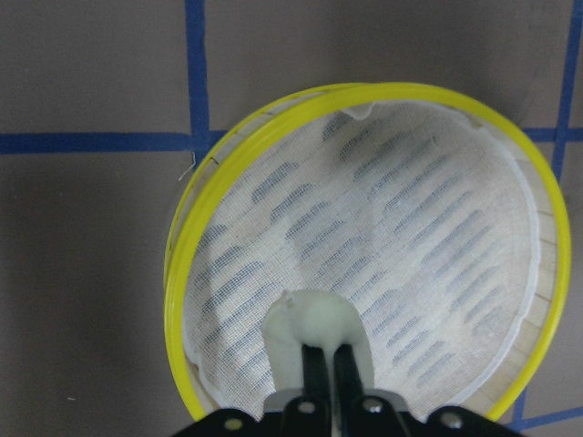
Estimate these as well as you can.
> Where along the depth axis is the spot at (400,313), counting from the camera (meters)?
I'd say 0.261 m.
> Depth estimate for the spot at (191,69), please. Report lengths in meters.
That's 0.221 m.
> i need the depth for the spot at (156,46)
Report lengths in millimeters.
It's roughly 214 mm from the lens.
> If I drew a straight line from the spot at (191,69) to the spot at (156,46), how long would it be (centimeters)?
I'd say 2.0 cm.
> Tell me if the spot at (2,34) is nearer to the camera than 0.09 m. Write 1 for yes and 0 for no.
0
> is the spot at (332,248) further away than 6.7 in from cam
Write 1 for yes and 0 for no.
1
